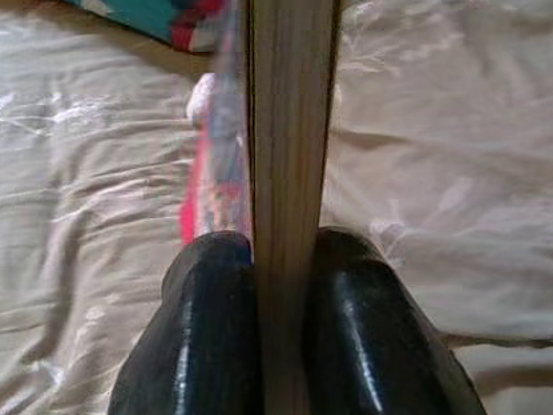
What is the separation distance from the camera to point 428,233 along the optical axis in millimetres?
392

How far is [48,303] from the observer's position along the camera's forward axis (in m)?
0.451

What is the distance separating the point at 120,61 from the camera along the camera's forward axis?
28.23 inches

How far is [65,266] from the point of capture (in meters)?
0.482

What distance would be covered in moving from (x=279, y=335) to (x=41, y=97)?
67.9 cm

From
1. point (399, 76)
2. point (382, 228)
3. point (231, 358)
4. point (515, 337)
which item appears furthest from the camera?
point (399, 76)

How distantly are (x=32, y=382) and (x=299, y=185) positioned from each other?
40.2 centimetres

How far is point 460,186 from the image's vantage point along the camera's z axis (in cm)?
40.7

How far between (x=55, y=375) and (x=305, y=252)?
39.1 cm

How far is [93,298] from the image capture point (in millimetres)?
457

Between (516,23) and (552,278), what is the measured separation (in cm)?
31.9

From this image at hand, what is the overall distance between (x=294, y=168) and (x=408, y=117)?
0.420 m

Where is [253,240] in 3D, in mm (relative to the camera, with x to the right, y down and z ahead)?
(-4, 5, 76)

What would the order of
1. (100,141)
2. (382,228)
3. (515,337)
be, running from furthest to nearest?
(100,141), (382,228), (515,337)

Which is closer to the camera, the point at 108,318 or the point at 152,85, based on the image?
the point at 108,318

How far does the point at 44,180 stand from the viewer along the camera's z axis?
566mm

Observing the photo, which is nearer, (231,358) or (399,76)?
(231,358)

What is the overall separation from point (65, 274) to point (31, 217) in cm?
9.1

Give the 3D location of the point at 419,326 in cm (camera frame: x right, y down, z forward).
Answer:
(1.8, 1.5, 6.6)

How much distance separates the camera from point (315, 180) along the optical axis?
0.236 feet

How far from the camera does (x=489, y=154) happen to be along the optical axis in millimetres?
420

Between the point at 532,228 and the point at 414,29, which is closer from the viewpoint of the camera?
the point at 532,228

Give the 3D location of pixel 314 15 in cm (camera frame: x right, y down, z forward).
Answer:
(0.5, -2.4, 6.7)
